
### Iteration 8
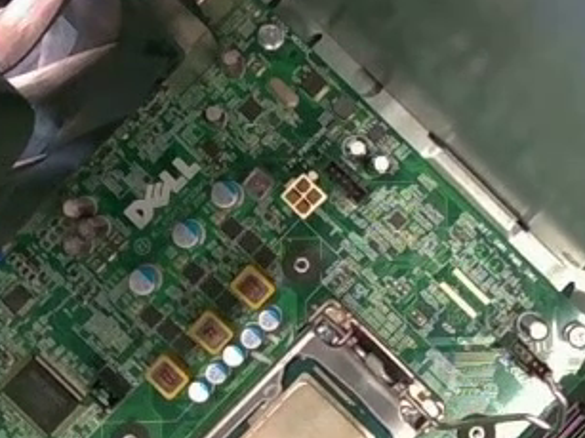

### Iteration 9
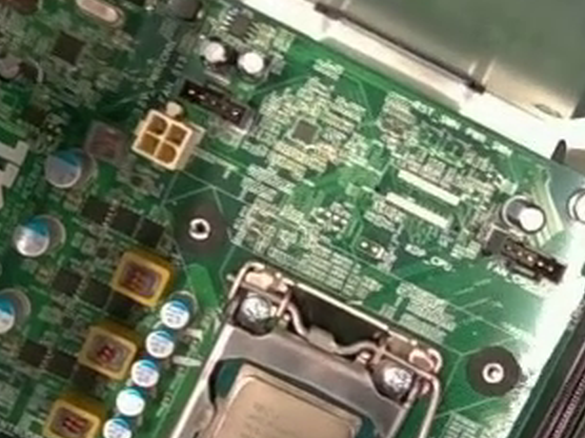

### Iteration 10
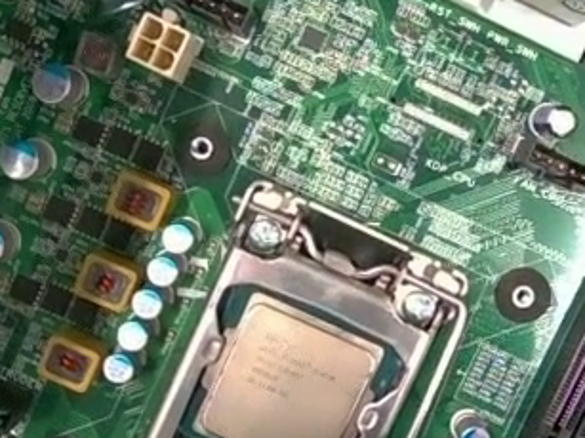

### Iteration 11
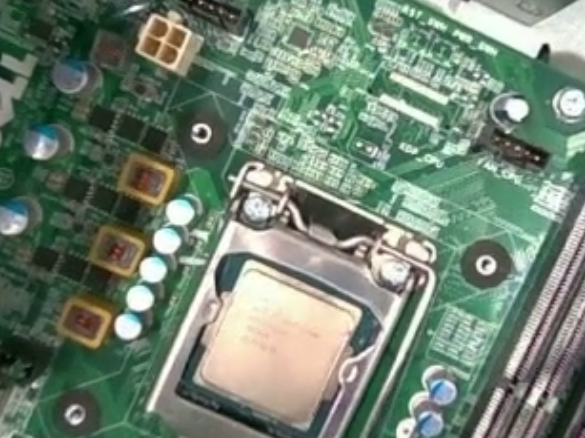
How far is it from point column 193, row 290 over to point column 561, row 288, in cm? Approximately 8.8 cm.
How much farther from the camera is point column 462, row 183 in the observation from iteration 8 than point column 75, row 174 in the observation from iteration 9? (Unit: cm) 7.0 cm.
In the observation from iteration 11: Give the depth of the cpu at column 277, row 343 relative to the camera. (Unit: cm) Approximately 18.0 cm.
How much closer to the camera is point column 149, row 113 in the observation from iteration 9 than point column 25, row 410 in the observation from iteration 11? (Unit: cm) 2.9 cm.
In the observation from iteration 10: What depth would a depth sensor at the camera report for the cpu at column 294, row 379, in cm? Approximately 15.8 cm.
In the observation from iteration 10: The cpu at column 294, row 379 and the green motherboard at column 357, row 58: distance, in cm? Approximately 6.9 cm.
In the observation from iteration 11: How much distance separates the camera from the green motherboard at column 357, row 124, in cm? Approximately 18.1 cm.
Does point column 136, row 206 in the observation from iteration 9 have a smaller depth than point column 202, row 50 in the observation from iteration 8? Yes.
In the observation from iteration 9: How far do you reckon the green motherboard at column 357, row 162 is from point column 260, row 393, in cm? Approximately 5.7 cm.
